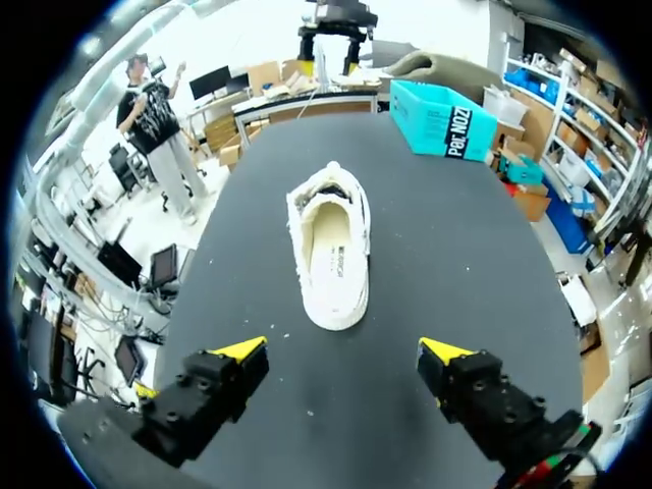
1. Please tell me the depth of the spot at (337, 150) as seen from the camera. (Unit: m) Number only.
0.487
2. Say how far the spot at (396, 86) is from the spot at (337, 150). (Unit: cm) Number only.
31.9
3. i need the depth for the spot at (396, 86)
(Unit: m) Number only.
0.481
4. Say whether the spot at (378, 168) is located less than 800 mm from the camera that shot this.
Yes.
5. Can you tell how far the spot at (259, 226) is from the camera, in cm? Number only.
35.2
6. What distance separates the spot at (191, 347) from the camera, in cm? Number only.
23.3
